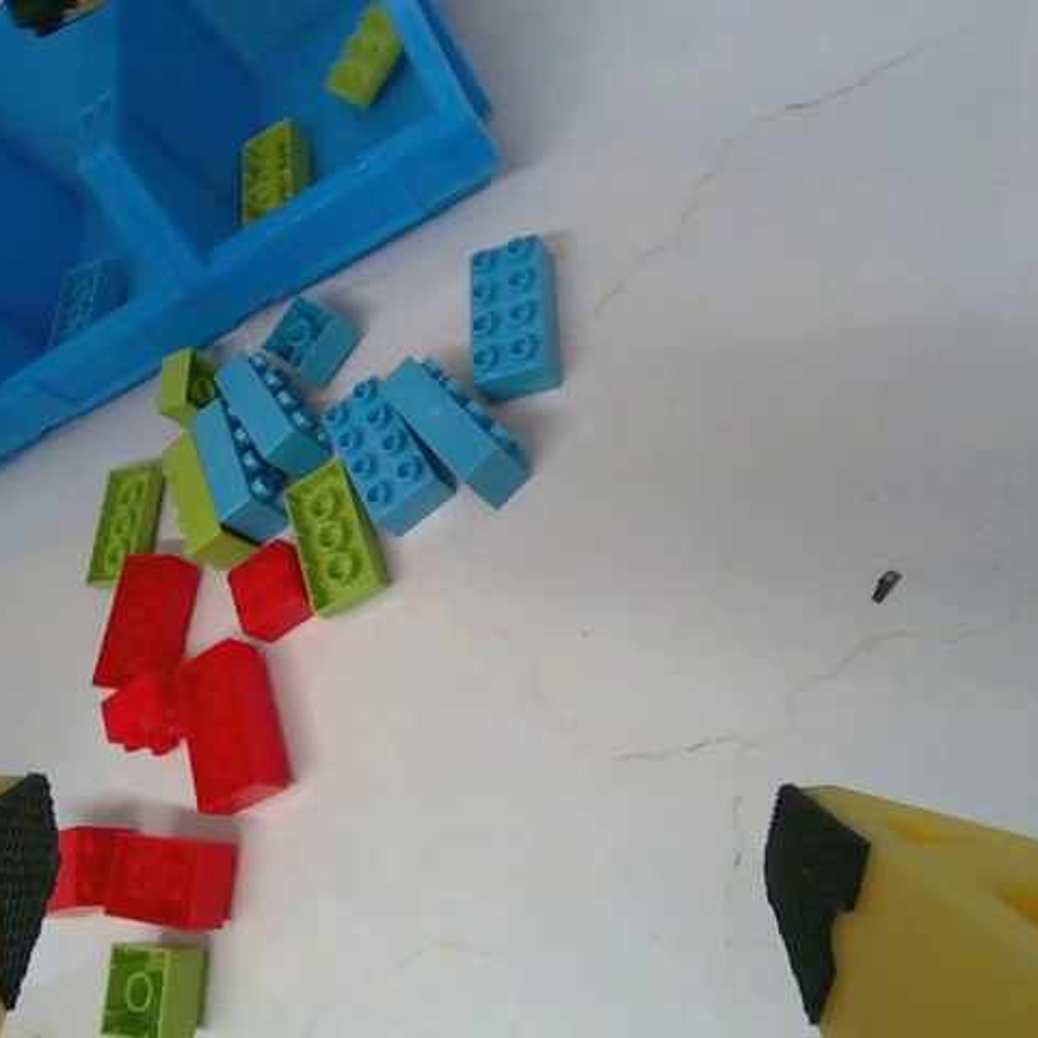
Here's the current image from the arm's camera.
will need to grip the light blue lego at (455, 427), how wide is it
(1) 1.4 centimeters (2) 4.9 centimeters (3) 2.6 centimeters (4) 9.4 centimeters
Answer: (3)
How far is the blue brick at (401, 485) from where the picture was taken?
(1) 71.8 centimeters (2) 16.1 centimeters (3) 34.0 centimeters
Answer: (3)
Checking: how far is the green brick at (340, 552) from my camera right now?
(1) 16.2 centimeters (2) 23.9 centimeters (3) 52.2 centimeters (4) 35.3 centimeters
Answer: (4)
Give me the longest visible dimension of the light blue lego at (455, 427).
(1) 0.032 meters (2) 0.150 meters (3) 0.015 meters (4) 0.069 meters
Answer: (4)
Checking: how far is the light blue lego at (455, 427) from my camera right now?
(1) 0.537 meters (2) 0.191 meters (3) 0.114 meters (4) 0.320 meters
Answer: (4)
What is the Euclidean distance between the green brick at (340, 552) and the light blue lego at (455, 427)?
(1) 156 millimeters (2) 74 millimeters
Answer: (2)
